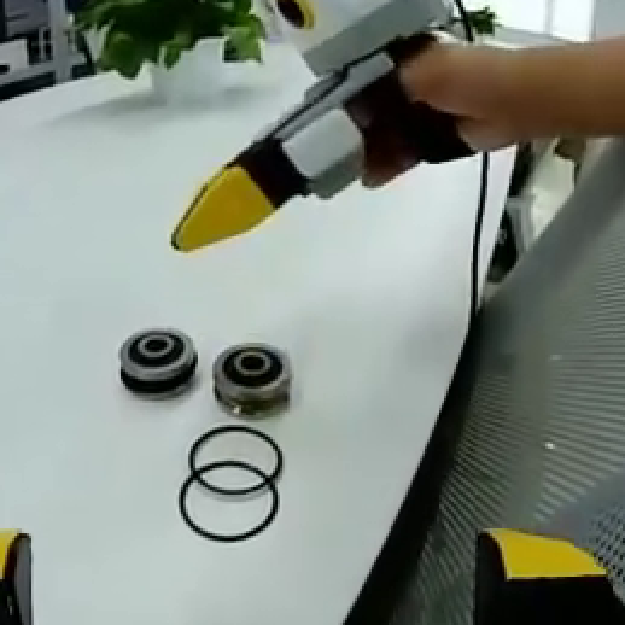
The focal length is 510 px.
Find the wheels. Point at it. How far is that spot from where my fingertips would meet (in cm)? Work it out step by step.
Where the fingertips would meet: pixel (284, 546), depth ≈ 11.6 cm
Wheels: pixel (160, 360), depth ≈ 27.0 cm
Ahead = object depth − fingertip depth = 27.0 − 11.6 = 15.4 cm
Right of the fingertips ≈ -6.3 cm
Down from the fingertips ≈ -3.0 cm
Distance = √(ahead² + right² + down²) = √(15.4² + (-6.3)² + (-3.0)²) = 16.9 cm
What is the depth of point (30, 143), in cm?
72.4
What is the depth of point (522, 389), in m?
0.253
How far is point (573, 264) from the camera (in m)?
0.275
